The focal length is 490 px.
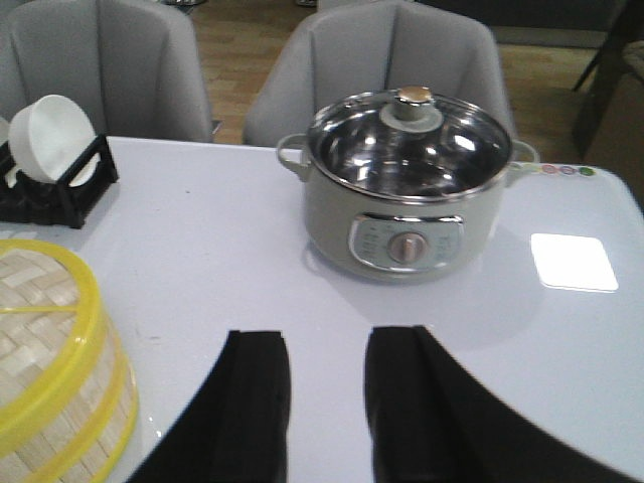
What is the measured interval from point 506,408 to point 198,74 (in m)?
0.876

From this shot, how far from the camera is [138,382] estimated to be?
499 millimetres

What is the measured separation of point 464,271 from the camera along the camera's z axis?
0.627 meters

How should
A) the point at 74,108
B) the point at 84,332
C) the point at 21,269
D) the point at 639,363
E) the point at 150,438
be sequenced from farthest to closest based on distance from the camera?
the point at 74,108, the point at 639,363, the point at 150,438, the point at 21,269, the point at 84,332

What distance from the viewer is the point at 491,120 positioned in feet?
1.981

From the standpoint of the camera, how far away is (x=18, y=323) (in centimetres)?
36.8

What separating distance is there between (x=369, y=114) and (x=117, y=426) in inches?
17.13

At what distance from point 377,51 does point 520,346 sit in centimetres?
58.8

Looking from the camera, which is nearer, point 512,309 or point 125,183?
point 512,309

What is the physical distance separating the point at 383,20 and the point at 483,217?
0.509 meters

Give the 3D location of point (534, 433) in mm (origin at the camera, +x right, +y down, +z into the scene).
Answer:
(31, 29, 72)

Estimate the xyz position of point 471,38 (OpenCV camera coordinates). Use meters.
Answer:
(0.263, -0.329, 0.860)

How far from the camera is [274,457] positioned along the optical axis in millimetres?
73

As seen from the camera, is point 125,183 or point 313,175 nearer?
point 313,175

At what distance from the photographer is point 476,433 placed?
72 mm

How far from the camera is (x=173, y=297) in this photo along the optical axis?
1.925ft

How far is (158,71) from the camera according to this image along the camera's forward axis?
895 mm

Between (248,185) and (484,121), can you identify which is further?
(248,185)

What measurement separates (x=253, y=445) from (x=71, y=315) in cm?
36.0

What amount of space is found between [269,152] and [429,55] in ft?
1.108

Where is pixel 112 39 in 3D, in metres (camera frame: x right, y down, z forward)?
(-0.380, -0.350, 0.919)

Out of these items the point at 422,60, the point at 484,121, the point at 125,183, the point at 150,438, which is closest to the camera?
the point at 150,438

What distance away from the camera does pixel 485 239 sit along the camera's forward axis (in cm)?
58.4
